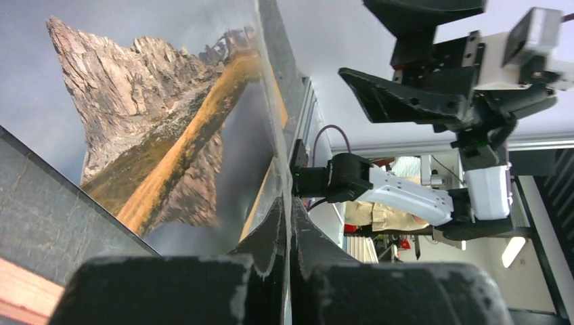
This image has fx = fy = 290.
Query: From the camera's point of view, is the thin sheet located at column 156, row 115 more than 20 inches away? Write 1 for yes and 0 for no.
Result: 0
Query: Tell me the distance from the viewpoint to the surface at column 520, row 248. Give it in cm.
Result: Roughly 359.6 centimeters
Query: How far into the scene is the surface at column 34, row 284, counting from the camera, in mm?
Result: Roughly 160 millimeters
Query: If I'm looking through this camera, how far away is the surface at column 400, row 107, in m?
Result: Roughly 0.299 meters
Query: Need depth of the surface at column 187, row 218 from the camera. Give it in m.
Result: Roughly 0.298 meters
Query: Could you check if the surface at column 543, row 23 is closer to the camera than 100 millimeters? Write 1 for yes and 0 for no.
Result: 0
